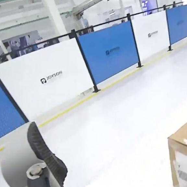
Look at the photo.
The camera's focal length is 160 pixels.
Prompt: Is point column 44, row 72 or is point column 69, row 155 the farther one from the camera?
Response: point column 44, row 72

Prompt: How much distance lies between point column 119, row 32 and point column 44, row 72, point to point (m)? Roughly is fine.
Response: 1.8 meters

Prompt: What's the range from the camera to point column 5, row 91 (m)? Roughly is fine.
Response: 2.5 meters

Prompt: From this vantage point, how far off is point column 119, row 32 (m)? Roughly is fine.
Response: 3.5 meters

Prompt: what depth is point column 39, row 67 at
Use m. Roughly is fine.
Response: 2.8 meters

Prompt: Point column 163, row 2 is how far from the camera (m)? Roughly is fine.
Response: 8.0 meters

